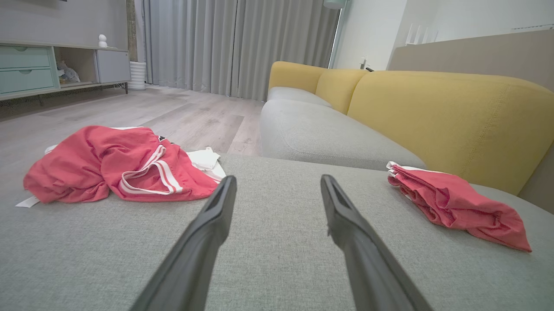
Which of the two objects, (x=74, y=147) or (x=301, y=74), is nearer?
(x=74, y=147)

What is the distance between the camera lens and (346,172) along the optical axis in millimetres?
455

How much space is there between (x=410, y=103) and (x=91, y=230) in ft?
3.89

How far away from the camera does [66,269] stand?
17.9 cm

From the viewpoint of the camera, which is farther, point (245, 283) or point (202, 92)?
point (202, 92)

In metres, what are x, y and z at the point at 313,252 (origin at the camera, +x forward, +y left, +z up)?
(0.234, -0.041, -0.098)

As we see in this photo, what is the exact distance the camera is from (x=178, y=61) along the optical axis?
341.9 cm

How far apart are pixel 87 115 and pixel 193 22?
2411 mm

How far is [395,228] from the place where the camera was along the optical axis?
0.953 feet

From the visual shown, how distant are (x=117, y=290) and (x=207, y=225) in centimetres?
17.1

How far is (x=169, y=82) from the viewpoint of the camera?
3521 millimetres

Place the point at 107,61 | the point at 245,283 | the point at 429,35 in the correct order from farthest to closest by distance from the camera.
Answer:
the point at 107,61, the point at 429,35, the point at 245,283

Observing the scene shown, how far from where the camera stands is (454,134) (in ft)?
2.40

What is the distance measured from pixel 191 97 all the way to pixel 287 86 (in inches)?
53.64

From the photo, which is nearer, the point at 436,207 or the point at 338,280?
the point at 338,280

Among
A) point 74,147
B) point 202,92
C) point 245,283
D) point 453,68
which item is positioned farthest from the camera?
point 202,92

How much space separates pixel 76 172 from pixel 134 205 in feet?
0.29

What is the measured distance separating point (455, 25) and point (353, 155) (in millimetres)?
1565

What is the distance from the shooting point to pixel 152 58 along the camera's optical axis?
3.36 m

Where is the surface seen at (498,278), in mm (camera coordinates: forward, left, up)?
(237, -266, -137)

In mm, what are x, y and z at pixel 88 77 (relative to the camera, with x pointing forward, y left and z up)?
(2041, 1889, 878)

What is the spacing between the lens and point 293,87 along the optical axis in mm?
2845

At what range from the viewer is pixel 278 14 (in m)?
3.23
